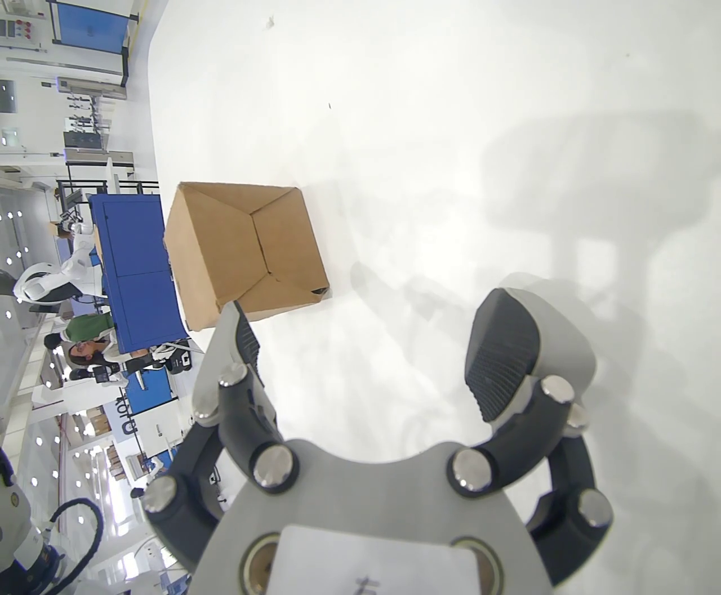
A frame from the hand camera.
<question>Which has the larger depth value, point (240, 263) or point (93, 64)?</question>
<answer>point (93, 64)</answer>
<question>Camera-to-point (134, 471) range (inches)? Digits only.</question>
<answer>149.1</answer>
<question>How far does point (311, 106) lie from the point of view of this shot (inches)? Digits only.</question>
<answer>7.1</answer>
